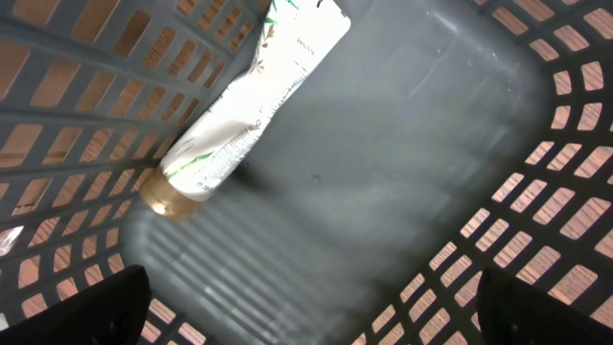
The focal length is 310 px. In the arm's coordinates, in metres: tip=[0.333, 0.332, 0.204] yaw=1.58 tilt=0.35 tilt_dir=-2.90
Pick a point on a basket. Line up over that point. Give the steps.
Basket: at (330, 253)
Where the gripper would land: (323, 187)
Offset right in the image ≈ 0.008 m
Offset up in the image ≈ -0.060 m
Image right, in the arm's axes = (cos(yaw), sin(yaw)) = (cos(1.58), sin(1.58)) = (-0.009, 1.000)
Image up, in the arm's axes = (-sin(yaw), cos(yaw)) = (-1.000, -0.009)
Move = offset right × image right + offset up × image up = 0.008 × (-0.009, 1.000) + (-0.060) × (-1.000, -0.009) = (0.060, 0.009) m
Goal = tip + move = (0.333, 0.332) + (0.060, 0.009) = (0.393, 0.341) m
Length of the move = √(0.060² + 0.009²) = 0.061 m
Lined up to begin with (within 0.02 m)? 0.061 ≥ 0.02, so no
